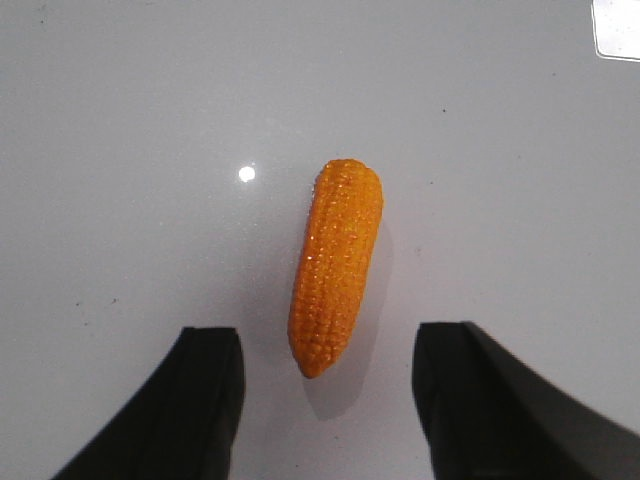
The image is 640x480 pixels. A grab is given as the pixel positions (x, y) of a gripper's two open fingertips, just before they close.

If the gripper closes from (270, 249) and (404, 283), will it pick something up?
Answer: Yes

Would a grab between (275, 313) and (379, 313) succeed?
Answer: Yes

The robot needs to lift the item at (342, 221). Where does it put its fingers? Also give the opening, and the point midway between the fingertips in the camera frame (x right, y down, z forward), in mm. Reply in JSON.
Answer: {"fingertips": [[286, 260], [385, 280]], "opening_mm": 63, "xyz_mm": [12, 26, 307]}

